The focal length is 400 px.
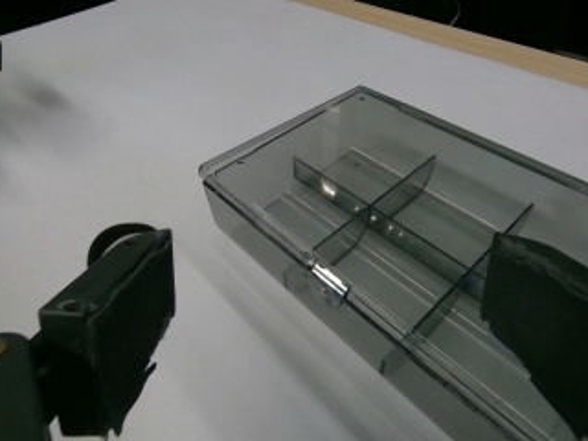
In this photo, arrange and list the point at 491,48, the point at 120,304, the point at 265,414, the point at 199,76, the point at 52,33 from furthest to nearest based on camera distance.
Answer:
the point at 52,33 → the point at 491,48 → the point at 199,76 → the point at 265,414 → the point at 120,304

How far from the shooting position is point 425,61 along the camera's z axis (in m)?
0.374

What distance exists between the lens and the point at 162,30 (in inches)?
18.42

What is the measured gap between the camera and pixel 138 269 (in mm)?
75

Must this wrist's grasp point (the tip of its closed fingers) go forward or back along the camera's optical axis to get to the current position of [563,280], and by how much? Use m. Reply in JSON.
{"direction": "back", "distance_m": 0.039}

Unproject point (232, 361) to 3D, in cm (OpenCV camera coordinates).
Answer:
(-2.8, 6.5, 18.4)

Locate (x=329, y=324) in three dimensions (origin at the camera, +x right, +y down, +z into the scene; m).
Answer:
(0.017, 0.048, 0.186)

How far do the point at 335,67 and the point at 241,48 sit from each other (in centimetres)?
11.0

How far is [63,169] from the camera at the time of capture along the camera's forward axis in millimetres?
292

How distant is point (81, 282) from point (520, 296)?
0.282 ft

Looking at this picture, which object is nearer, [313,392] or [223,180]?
[313,392]

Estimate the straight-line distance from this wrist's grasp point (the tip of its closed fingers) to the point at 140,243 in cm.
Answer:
4.9

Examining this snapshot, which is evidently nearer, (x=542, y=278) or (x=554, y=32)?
(x=542, y=278)

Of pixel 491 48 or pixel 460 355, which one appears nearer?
pixel 460 355

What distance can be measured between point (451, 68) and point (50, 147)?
347 mm

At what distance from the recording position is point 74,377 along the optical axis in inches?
2.39

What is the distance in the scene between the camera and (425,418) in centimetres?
16.3

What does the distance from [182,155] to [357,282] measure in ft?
0.539

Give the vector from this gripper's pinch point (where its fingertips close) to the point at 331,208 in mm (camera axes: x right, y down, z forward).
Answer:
(16, -14, 136)

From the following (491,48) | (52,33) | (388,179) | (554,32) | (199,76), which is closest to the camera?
(388,179)

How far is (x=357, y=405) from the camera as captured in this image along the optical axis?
0.168m

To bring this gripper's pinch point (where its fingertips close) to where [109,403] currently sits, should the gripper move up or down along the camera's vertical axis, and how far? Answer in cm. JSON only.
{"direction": "down", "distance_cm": 2.3}

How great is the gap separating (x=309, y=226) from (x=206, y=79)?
213mm

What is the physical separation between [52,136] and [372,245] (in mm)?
275

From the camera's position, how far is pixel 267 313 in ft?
0.657

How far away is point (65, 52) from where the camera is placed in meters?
0.445

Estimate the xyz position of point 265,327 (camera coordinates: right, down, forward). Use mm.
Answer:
(-14, 52, 195)
